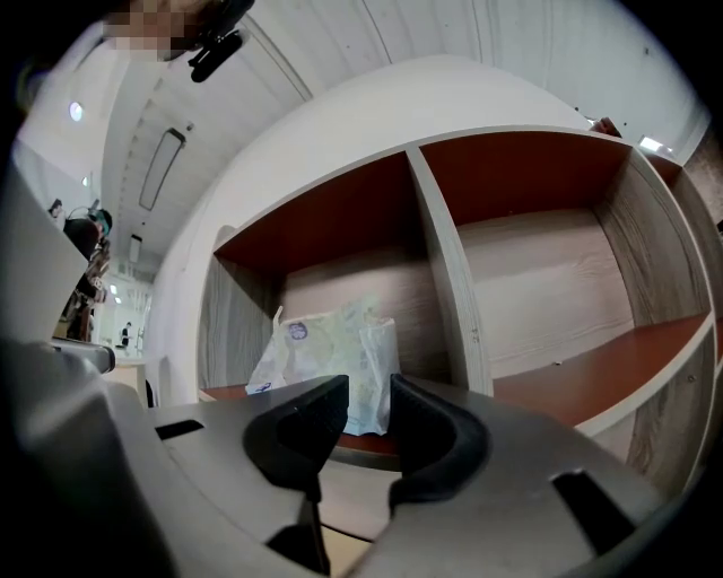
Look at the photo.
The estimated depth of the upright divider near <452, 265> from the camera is 3.3 inches.
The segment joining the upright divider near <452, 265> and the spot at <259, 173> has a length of 36.6 inches.
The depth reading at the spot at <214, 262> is 8.5 inches.
